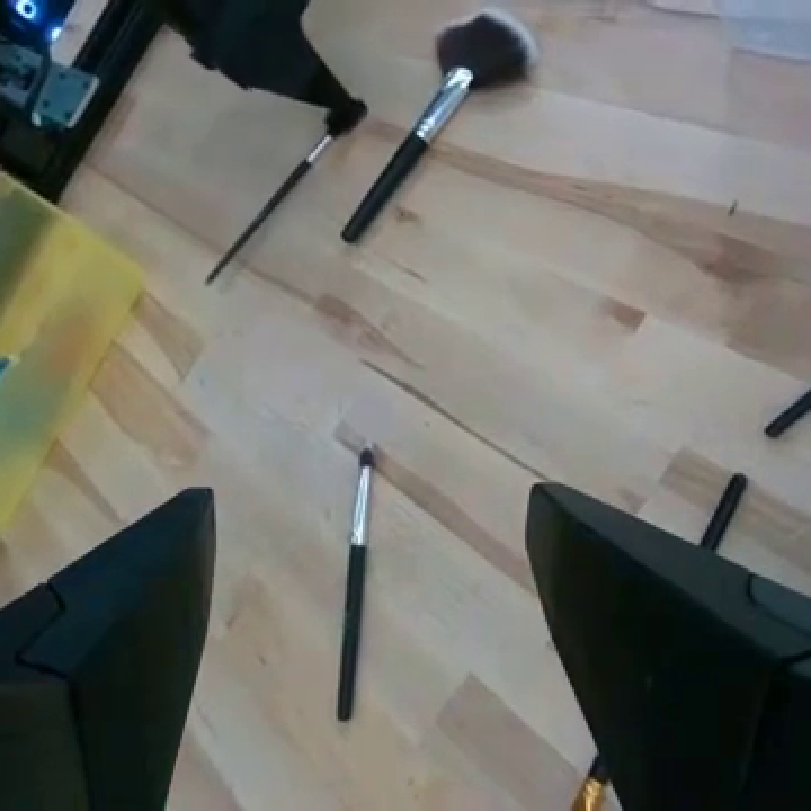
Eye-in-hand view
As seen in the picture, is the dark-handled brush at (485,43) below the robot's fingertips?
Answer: No.
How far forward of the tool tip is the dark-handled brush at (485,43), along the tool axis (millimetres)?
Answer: It's 363 mm.
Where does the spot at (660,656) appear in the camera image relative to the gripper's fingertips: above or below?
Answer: The spot at (660,656) appears below the gripper's fingertips in the camera image.
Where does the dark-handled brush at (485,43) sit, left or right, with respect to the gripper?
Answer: Right, as far as I can tell.
